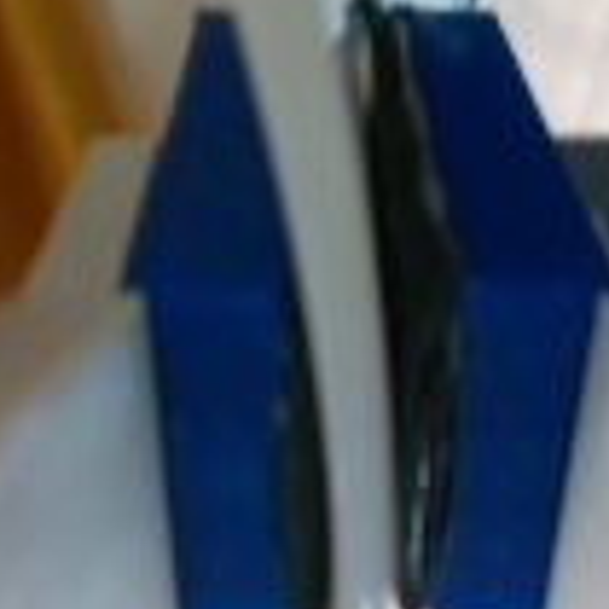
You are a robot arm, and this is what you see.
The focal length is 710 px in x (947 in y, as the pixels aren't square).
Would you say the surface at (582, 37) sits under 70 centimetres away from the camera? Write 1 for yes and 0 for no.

1

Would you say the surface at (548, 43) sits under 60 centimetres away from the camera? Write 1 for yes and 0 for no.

1

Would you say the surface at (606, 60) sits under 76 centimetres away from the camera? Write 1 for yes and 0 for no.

1

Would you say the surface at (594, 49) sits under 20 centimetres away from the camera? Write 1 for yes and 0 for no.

0

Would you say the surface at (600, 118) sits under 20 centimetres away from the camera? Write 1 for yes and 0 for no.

0

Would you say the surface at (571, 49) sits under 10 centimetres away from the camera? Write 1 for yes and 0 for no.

0

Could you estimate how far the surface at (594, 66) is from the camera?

About 33 centimetres.

